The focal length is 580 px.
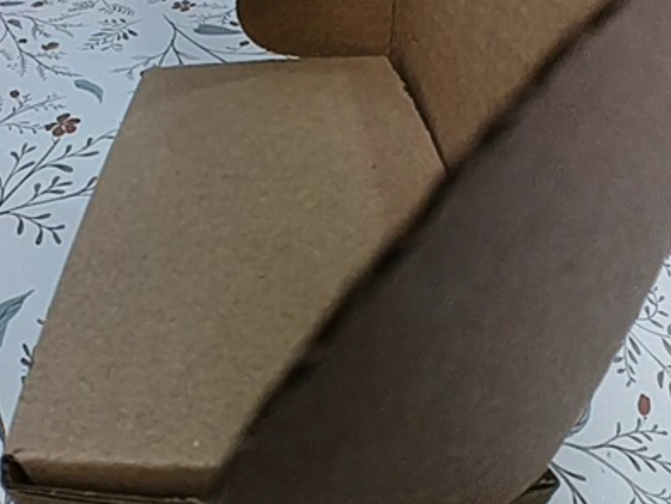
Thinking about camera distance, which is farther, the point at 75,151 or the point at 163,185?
the point at 75,151

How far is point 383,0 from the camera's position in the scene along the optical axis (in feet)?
0.413

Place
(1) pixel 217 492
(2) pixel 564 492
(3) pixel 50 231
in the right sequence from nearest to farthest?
(1) pixel 217 492, (2) pixel 564 492, (3) pixel 50 231

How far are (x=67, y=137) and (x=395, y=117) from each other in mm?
218

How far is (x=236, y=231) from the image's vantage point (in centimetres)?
7.9

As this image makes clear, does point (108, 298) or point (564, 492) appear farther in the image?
point (564, 492)

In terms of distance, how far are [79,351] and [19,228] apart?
0.624 feet

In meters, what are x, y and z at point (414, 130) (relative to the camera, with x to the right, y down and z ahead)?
(0.014, -0.021, 0.102)

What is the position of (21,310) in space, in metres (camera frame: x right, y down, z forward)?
(-0.116, 0.023, 0.193)

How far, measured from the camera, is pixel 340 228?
0.264ft

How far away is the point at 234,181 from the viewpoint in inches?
3.50

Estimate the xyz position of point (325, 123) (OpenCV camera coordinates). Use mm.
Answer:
(-2, -23, 104)

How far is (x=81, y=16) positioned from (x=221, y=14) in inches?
4.04

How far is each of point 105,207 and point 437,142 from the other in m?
0.055

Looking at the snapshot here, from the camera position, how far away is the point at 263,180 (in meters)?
0.089

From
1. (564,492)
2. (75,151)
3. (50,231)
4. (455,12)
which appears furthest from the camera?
(75,151)

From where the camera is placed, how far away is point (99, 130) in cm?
27.2

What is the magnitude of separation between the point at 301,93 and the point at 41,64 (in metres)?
0.275

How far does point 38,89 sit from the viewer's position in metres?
0.293

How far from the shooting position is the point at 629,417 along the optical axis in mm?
196

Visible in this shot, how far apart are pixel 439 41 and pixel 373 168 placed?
0.080 feet

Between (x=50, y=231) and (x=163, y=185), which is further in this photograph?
(x=50, y=231)

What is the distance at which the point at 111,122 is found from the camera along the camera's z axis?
0.279 m
